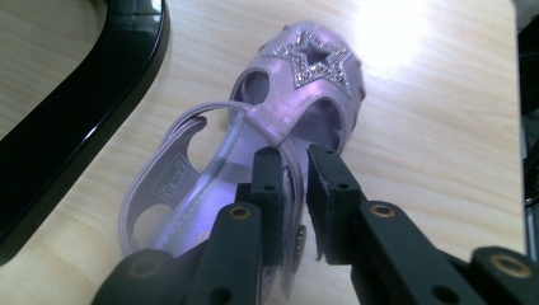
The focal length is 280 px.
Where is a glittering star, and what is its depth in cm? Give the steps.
Pixel: (317, 57)
Edge pixels: (266, 54), (343, 64)
Span in the image = sqrt((343 - 266)**2 + (64 - 54)**2) = 78 px
Actual span ~ 3.5 cm
Depth = focal length * actual span / span in the image = 280 * 3.5 / 78 = 12.6 cm
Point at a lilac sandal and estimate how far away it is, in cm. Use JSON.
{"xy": [298, 95], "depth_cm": 10.4}
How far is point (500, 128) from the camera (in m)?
0.191
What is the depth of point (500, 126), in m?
0.191
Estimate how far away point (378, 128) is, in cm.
18.0
